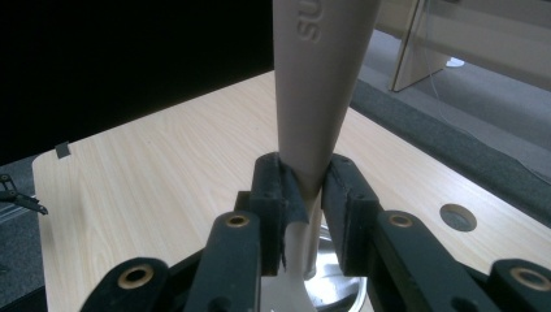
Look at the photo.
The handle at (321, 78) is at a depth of seven centimetres.
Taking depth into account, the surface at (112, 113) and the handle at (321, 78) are eighty-five centimetres apart.
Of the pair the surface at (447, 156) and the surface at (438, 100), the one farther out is the surface at (438, 100).
